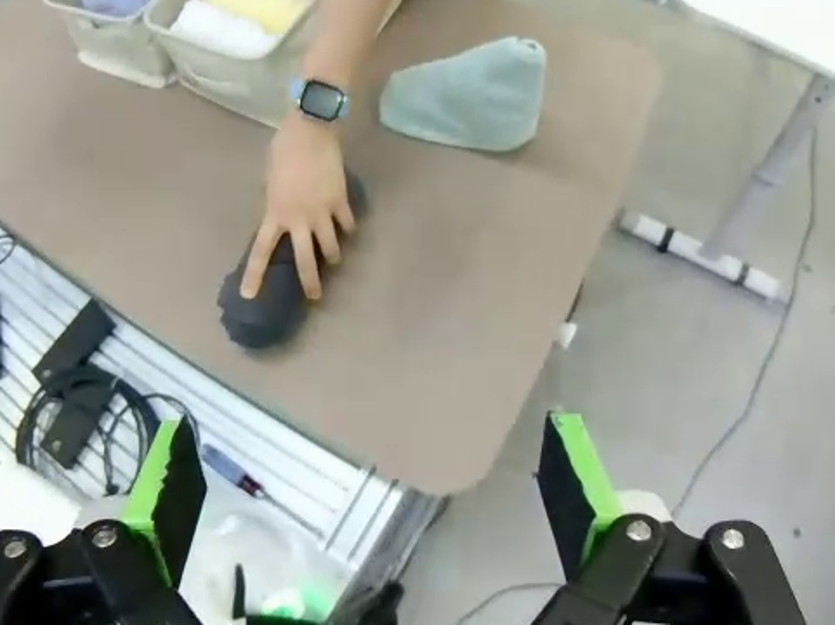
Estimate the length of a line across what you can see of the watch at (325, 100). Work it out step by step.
Physical size ≈ 5.0 cm
Edge pixels: (295, 100), (348, 100)
Size in pixels = 348 - 295 = 53 px
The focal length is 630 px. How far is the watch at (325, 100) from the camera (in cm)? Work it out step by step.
Depth = focal length * physical size / size in pixels = 630 * 5.0 / 53 = 59.4 cm
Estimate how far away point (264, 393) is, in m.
0.634
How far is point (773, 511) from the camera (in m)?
1.203
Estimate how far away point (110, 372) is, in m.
0.817
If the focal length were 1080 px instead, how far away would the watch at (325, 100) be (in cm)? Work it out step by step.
Depth = focal length * physical size / size in pixels = 1080 * 5.0 / 53 = 101.9 cm
